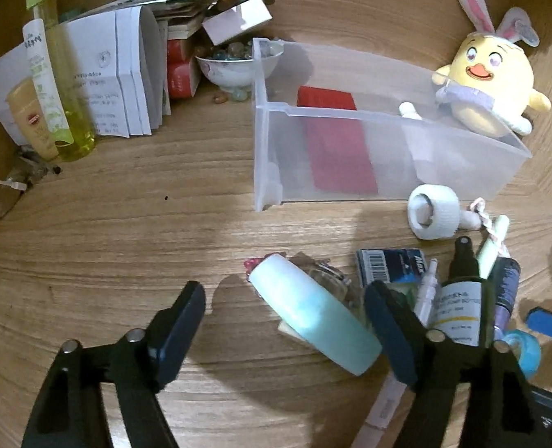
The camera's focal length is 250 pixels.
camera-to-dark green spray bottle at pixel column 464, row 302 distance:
96 mm
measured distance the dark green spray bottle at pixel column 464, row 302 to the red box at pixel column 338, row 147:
109 mm
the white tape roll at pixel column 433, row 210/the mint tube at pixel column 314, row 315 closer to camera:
the mint tube
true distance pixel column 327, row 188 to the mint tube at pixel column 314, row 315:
91 mm
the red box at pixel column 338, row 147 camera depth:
134 mm
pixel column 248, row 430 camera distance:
91 mm
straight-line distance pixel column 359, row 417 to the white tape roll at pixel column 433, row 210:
134 mm
